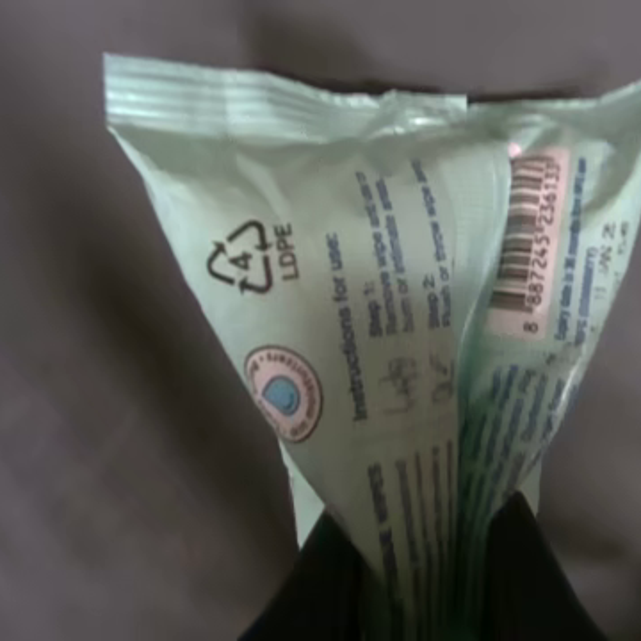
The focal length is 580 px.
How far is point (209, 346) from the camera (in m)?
0.113
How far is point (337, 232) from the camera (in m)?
0.081
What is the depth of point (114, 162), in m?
0.103
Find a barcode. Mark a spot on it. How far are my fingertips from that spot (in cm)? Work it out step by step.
Where the fingertips would meet: pixel (403, 526), depth ≈ 9.5 cm
Barcode: pixel (524, 275), depth ≈ 9.1 cm
Forward = object depth - fingertip depth = 9.1 - 9.5 = -0.4 cm
Right of the fingertips ≈ 1.9 cm
Down from the fingertips ≈ -4.1 cm
Total distance = √(forward² + right² + down²) = √((-0.4)² + 1.9² + (-4.1)²) = 4.5 cm
